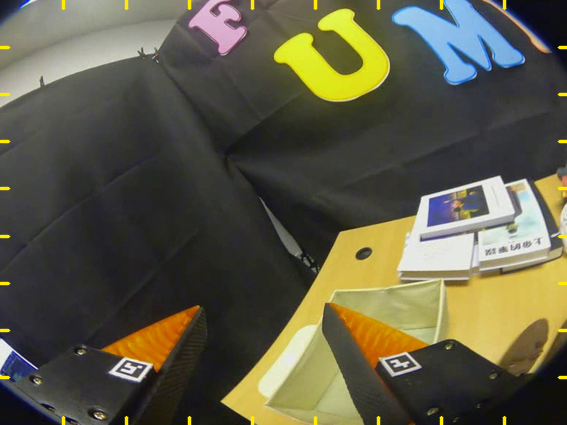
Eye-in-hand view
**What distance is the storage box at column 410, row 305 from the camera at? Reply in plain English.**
I'd say 31.3 centimeters.

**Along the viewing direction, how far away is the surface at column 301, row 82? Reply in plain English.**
Approximately 69.2 centimeters.

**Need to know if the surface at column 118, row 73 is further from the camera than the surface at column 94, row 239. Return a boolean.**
True

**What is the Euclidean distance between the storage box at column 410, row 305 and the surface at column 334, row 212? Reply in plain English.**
~63.7 centimeters

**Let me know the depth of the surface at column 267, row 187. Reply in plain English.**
Approximately 103.5 centimeters.

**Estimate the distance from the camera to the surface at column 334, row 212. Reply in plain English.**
92.8 centimeters, roughly.

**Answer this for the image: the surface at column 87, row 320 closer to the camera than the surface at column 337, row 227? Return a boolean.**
True

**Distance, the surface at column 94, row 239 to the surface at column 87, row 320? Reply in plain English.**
Roughly 30.8 centimeters.

